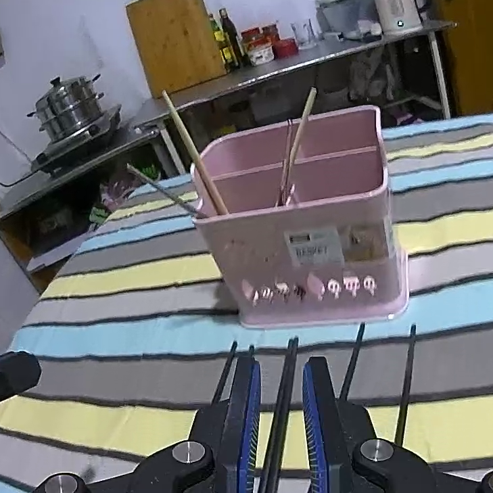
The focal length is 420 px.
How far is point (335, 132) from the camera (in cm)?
32.8
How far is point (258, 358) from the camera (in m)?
0.325
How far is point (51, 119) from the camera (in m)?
1.269
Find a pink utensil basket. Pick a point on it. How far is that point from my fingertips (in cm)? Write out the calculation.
Where the fingertips would meet: pixel (281, 381), depth ≈ 12.9 cm
Pink utensil basket: pixel (323, 256), depth ≈ 29.6 cm
Ahead = object depth − fingertip depth = 29.6 − 12.9 = 16.7 cm
Right of the fingertips ≈ 3.1 cm
Down from the fingertips ≈ -4.3 cm
Straight-line distance = √(ahead² + right² + down²) = √(16.7² + 3.1² + (-4.3)²) = 17.5 cm
